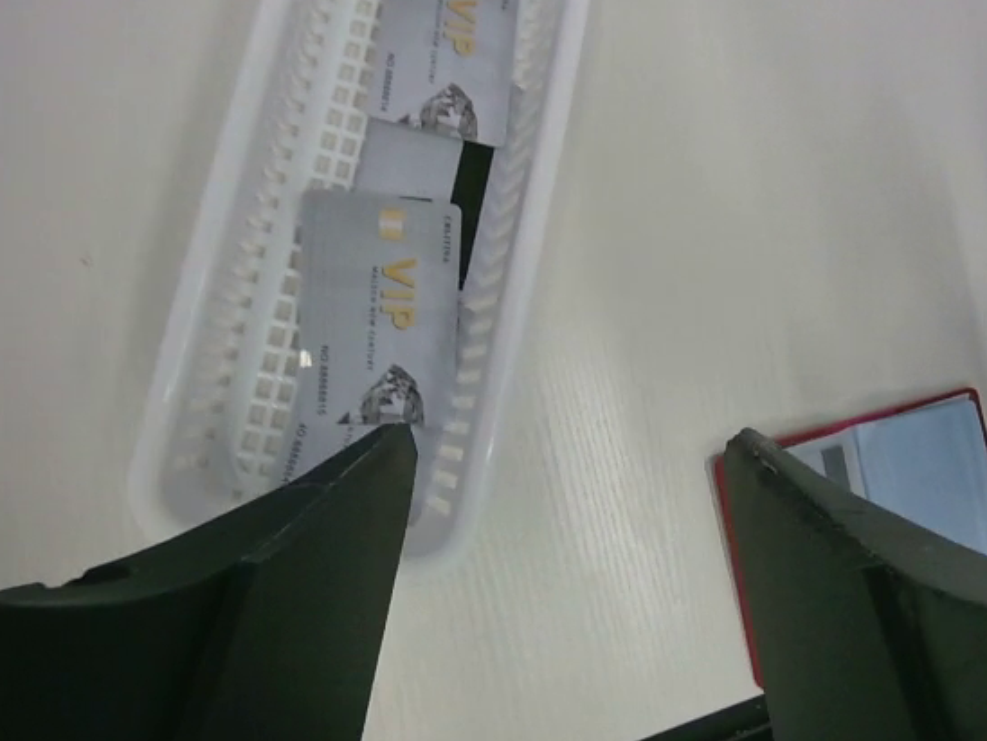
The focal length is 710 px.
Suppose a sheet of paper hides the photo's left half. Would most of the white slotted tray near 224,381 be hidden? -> Yes.
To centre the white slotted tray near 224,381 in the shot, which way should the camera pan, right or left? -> Left.
